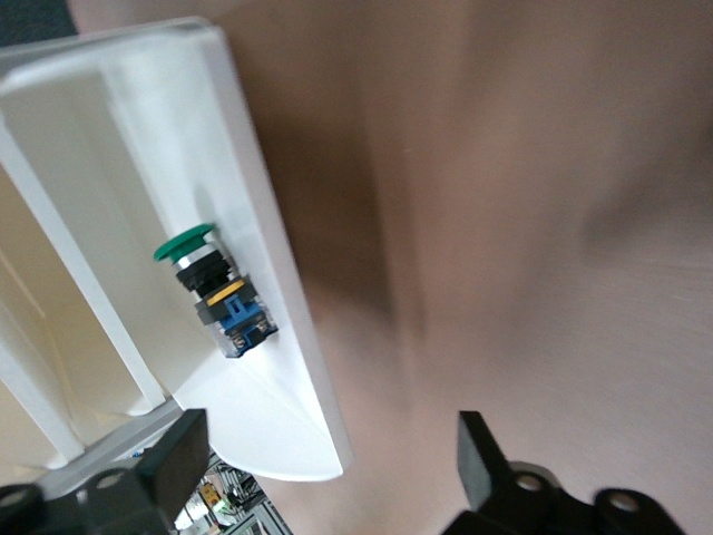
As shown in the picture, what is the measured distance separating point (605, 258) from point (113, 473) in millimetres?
180

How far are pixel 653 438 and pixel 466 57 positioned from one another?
0.183 meters

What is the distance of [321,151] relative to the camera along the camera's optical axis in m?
0.285

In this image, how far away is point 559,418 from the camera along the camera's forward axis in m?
0.227

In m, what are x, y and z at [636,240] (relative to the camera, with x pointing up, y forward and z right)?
(0.012, 0.157, 0.101)

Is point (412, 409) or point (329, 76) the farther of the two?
point (412, 409)

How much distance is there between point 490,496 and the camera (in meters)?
0.102

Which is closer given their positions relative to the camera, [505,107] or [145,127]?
[505,107]

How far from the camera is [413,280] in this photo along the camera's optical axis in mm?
271

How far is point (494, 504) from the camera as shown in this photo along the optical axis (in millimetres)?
97

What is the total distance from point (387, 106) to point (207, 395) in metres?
0.292

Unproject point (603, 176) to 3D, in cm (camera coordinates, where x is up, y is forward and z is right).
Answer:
(3.5, 15.6, 8.9)

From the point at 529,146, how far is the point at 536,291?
68 millimetres

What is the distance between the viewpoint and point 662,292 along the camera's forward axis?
0.158 meters

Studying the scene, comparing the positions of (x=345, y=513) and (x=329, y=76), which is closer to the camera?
(x=329, y=76)

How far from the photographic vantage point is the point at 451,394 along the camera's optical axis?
296 mm

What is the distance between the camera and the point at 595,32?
138mm
